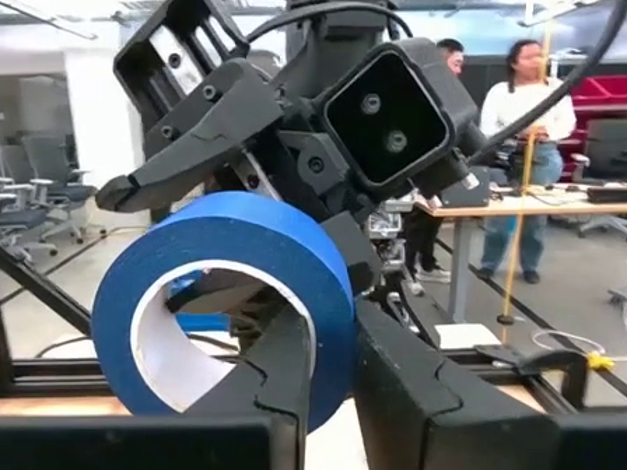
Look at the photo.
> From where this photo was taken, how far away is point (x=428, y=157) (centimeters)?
18.4 centimeters from the camera.
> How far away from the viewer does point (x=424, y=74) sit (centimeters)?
It's about 17.8 centimeters away.
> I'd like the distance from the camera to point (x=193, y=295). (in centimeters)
Roughly 12.1 centimeters from the viewpoint.
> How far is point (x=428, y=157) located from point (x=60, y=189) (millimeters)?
Roughly 4988 millimeters in a straight line.
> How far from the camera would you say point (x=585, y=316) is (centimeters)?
Its depth is about 272.0 centimeters.
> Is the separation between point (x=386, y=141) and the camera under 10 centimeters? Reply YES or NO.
NO.
